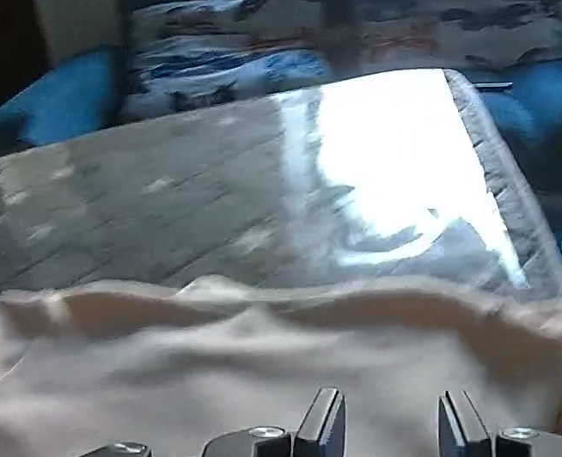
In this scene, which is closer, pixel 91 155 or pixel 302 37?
pixel 91 155

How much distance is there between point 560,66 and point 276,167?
53.42 inches

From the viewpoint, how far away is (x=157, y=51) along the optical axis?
1861 mm

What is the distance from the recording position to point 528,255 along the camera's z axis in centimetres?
30.4

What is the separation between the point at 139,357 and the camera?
0.870 feet

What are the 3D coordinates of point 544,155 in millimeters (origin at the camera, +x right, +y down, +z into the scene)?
(579, -168, 1327)

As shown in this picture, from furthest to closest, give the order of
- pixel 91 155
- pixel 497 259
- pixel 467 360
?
pixel 91 155 > pixel 497 259 > pixel 467 360

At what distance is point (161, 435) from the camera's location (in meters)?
0.218

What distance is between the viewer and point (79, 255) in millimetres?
424

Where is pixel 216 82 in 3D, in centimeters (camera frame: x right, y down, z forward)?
(-18.2, -39.7, 172.3)

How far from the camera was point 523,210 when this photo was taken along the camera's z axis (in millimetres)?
340

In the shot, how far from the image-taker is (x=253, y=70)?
5.688ft

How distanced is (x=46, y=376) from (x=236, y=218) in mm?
181

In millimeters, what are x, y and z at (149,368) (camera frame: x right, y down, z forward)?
(-56, 57, 257)

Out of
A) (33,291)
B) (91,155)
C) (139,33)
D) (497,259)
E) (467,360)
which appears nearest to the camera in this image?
(467,360)

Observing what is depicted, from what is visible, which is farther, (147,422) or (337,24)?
(337,24)

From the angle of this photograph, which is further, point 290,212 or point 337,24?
point 337,24

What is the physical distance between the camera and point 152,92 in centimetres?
176.1

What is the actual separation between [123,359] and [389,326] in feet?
0.377

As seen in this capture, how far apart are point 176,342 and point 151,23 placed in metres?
1.801

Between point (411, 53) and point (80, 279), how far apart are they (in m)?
1.497

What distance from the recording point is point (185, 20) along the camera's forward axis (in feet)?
6.098

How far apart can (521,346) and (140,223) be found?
0.298 meters
